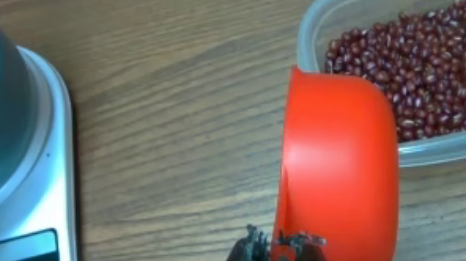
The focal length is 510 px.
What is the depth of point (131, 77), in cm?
39.9
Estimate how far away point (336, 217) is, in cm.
11.6
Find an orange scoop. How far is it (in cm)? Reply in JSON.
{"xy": [339, 132], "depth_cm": 12.2}
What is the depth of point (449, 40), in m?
0.32
